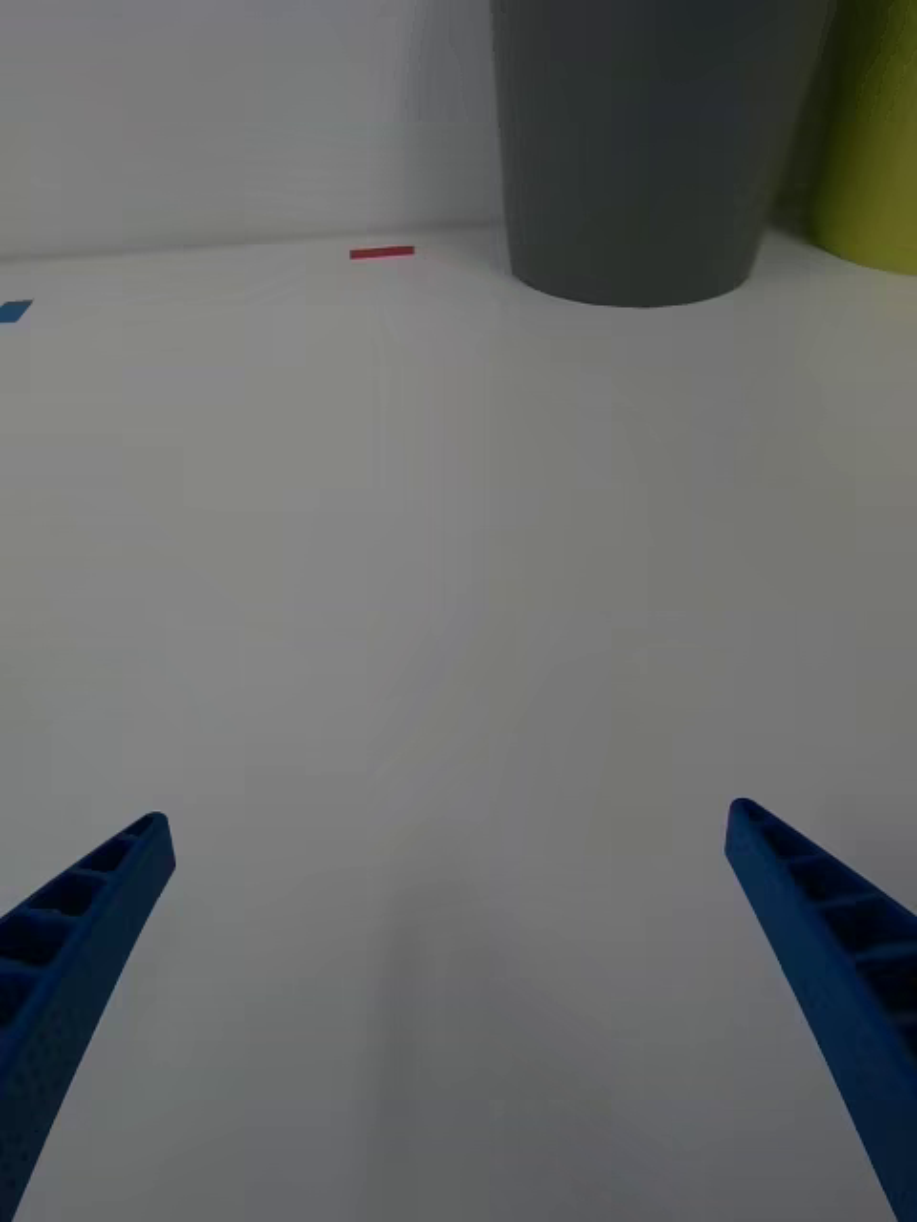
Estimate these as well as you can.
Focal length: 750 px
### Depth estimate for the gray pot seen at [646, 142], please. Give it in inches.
From the viewpoint of this photo, the gray pot seen at [646, 142] is 15in away.

